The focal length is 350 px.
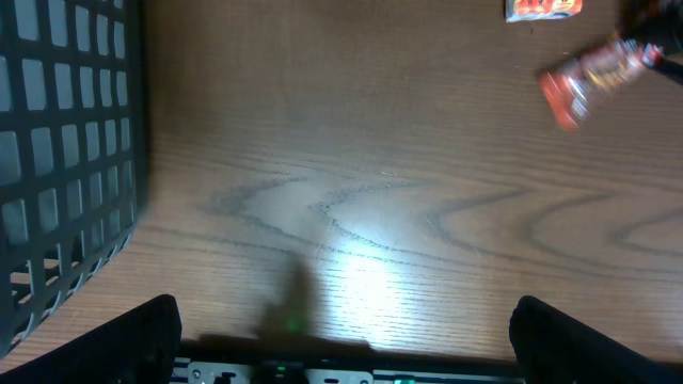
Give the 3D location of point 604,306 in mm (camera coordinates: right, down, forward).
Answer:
(286, 125, 375)

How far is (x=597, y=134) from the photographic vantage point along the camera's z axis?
1.077 ft

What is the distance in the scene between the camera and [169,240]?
358 millimetres

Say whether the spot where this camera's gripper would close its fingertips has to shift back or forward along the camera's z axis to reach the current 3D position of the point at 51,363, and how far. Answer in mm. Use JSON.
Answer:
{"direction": "back", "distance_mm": 36}

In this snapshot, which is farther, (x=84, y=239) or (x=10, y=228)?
(x=84, y=239)

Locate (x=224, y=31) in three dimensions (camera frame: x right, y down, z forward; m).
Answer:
(-0.106, -0.144, 0.307)

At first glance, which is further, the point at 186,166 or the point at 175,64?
the point at 186,166

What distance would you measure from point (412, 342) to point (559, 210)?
211mm

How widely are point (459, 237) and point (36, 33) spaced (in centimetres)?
35.6

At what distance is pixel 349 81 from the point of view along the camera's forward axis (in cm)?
31.7

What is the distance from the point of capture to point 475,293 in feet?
1.223

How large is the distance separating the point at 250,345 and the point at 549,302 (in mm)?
334

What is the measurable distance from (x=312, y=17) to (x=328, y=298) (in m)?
0.278

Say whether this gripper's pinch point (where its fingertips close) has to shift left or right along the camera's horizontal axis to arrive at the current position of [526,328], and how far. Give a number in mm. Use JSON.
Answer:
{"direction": "right", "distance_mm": 48}

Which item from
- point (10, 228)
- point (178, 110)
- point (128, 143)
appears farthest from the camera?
point (178, 110)

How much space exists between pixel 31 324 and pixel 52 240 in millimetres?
48

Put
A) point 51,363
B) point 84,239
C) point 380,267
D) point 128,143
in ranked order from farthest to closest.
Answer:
1. point 380,267
2. point 128,143
3. point 84,239
4. point 51,363

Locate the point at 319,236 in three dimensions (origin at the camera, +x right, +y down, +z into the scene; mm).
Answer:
(-25, 44, 356)

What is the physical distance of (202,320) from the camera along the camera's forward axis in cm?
38.2

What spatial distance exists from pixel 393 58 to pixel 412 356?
0.321 meters

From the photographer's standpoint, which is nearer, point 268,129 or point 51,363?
point 51,363

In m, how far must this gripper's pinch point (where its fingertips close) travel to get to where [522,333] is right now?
0.048

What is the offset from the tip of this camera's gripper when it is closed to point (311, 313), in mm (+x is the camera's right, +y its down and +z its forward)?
(-35, 98, 284)

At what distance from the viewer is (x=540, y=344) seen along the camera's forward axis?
8.1 cm

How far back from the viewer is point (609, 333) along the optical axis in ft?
1.258

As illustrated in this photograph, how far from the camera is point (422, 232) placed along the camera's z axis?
0.355m

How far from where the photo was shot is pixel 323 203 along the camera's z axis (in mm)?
348
